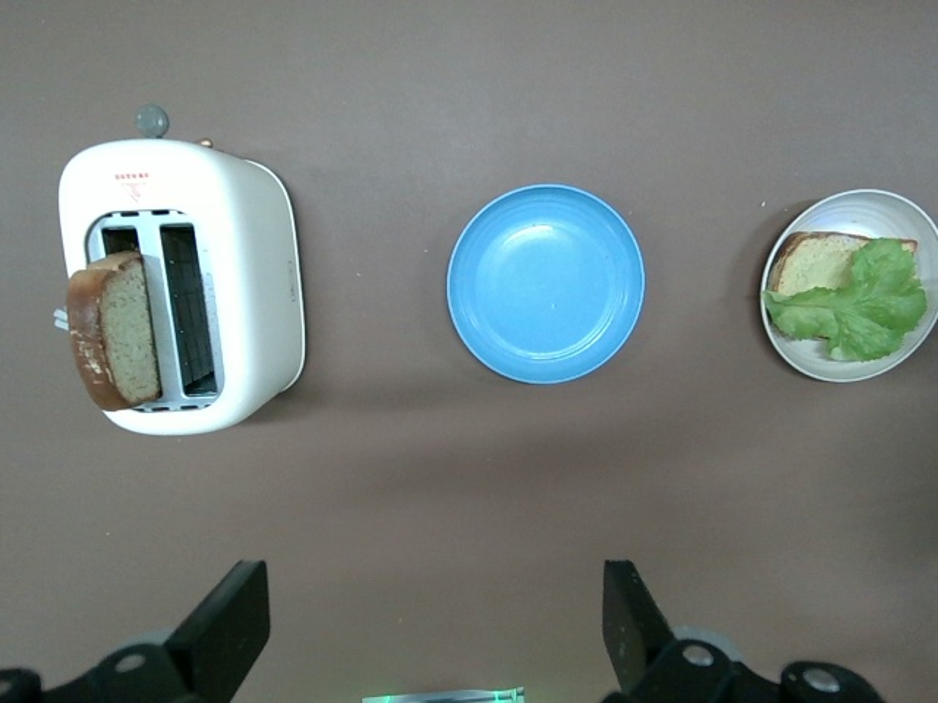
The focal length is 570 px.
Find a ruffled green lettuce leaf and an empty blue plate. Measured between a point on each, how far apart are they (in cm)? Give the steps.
Ruffled green lettuce leaf: at (866, 306), depth: about 57.9 cm
Empty blue plate: at (547, 283), depth: about 58.5 cm
Difference across the image: about 33.0 cm
Depth difference = 58.5 - 57.9 = 0.6 cm
Straight-line distance = sqrt(difference across the image^2 + depth difference^2) = sqrt(33.0^2 + 0.6^2) = 33.0 cm
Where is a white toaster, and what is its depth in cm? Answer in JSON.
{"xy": [255, 279], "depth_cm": 44.3}
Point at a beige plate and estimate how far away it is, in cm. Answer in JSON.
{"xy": [822, 366], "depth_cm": 60.9}
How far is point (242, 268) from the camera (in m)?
0.43
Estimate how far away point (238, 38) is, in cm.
53.3
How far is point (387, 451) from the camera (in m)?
0.62
